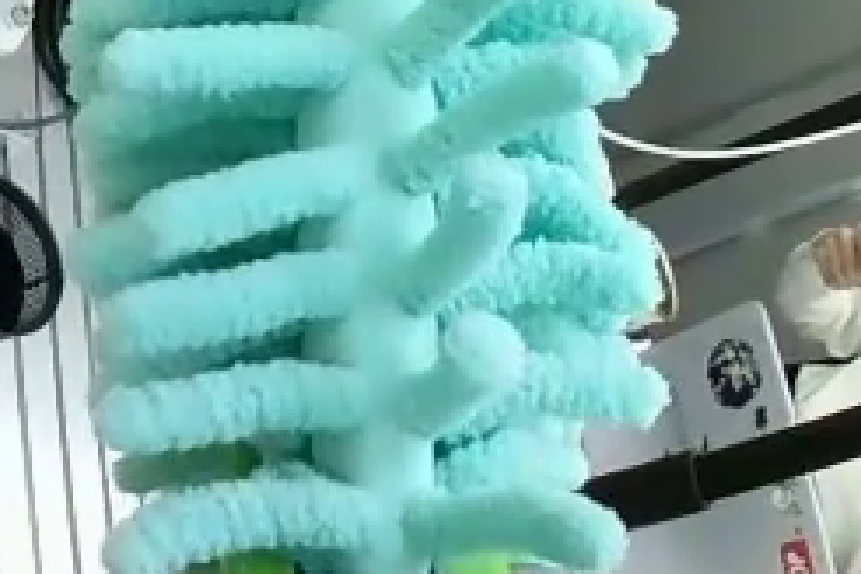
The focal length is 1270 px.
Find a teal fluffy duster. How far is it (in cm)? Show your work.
Pixel: (348, 43)
Edge pixels: (82, 112), (593, 112)
Size in the image = 593 - 82 = 511 px
Physical size ≈ 5.0 cm
Distance = focal length × physical size / size in the image = 1270 × 5.0 / 511 = 12.4 cm
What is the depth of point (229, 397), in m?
0.11
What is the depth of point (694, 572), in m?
0.89
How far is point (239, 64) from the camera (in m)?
0.12
